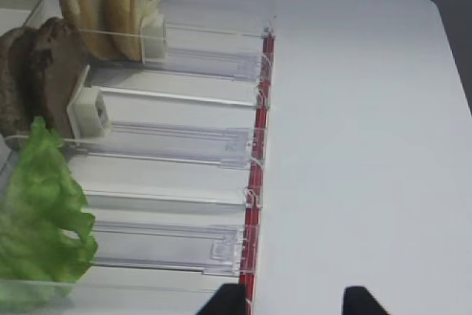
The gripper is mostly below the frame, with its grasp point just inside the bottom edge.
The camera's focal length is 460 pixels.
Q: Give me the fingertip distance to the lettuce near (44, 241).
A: The fingertips are 22.1 cm from the lettuce near (44, 241).
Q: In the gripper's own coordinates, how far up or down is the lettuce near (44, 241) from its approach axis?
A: For the arm to point straight at the lettuce near (44, 241), its up/down shift in the end effector's frame is 5.2 cm down.
